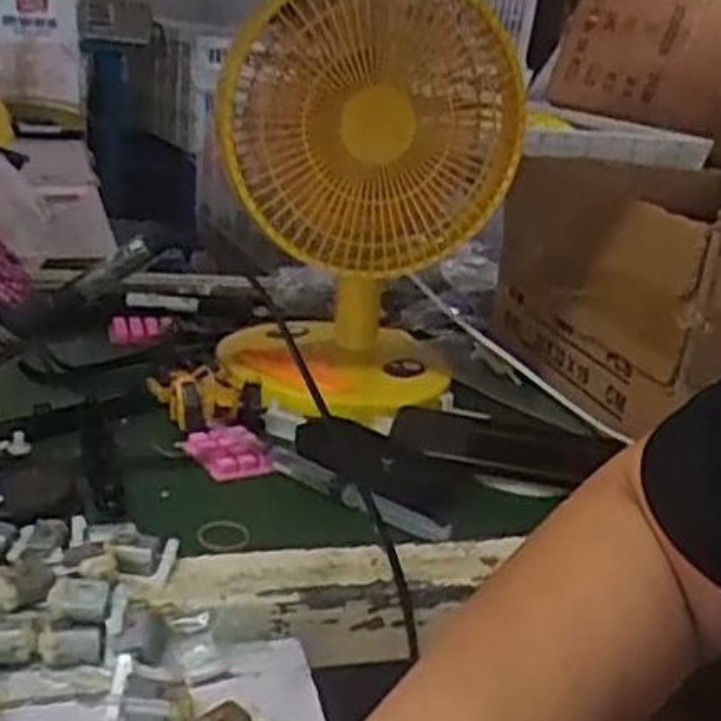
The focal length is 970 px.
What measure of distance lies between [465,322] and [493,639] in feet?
2.00

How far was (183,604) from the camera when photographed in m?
0.48

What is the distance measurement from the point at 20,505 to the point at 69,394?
18.3cm

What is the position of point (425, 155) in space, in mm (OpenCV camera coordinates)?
(46, -146, 687)

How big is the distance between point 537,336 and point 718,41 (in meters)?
1.09

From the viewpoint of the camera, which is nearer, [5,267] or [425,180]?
[425,180]

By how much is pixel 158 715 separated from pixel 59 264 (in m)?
0.70

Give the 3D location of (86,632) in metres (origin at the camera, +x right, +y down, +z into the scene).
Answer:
(-0.127, 0.126, 0.451)

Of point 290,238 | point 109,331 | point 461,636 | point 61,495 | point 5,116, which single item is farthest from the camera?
point 5,116

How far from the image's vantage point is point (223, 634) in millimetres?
472

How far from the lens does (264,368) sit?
2.451 ft

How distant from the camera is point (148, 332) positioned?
861 millimetres

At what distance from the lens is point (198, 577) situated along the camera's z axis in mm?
500

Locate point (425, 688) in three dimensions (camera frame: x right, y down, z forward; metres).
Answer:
(0.021, 0.105, 0.311)

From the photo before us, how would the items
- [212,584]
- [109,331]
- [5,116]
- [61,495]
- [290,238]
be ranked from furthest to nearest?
1. [5,116]
2. [109,331]
3. [290,238]
4. [61,495]
5. [212,584]

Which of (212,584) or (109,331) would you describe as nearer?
(212,584)

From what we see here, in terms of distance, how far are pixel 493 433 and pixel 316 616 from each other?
27.9 cm

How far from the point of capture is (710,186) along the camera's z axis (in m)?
0.94

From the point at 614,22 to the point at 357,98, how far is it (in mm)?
1281

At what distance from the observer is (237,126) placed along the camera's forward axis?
2.062 feet

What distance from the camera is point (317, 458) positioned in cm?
63.9

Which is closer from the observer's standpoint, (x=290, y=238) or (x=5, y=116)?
(x=290, y=238)

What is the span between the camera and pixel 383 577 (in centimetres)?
51.7
